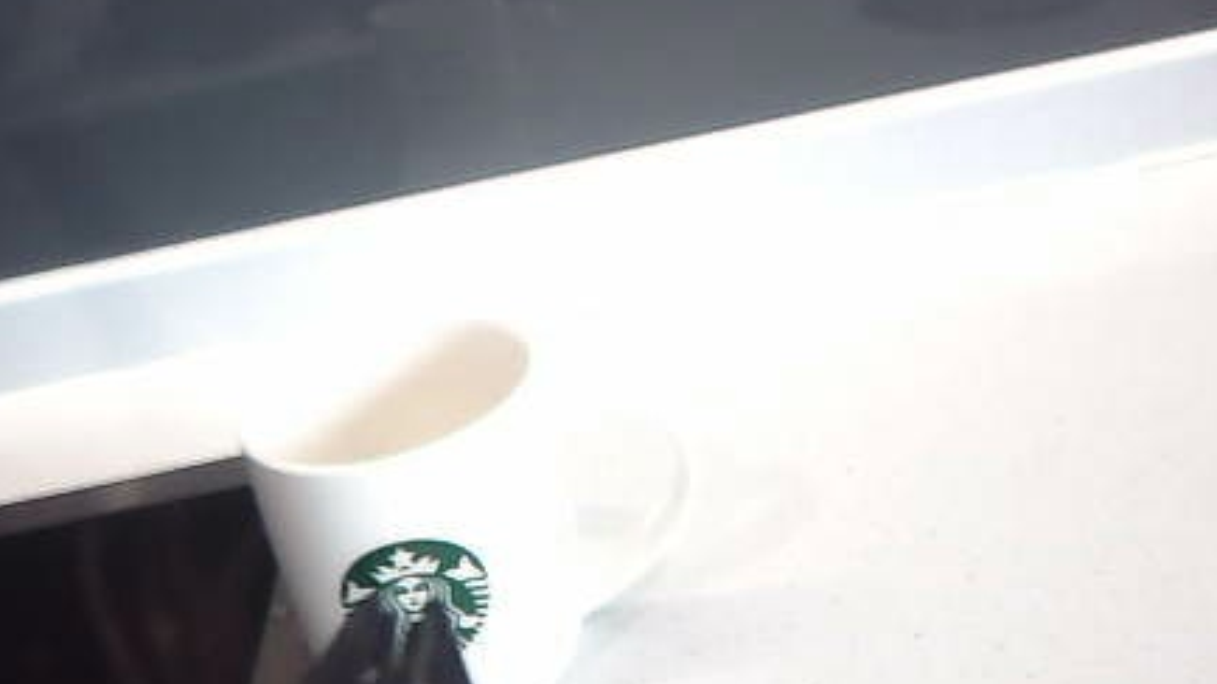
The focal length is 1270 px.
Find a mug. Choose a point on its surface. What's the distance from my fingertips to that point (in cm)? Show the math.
Where the fingertips would meet: pixel (407, 655), depth: about 9.6 cm
Mug: pixel (413, 497), depth: about 31.7 cm
Ahead = object depth - fingertip depth = 31.7 - 9.6 = 22.1 cm
Right of the fingertips: about -1.9 cm
Down from the fingertips: about 4.7 cm
Total distance = sqrt(ahead^2 + right^2 + down^2) = sqrt(22.1^2 + (-1.9)^2 + 4.7^2) = 22.7 cm
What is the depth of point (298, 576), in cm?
33.6
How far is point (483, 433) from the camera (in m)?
0.320
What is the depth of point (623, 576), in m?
0.390
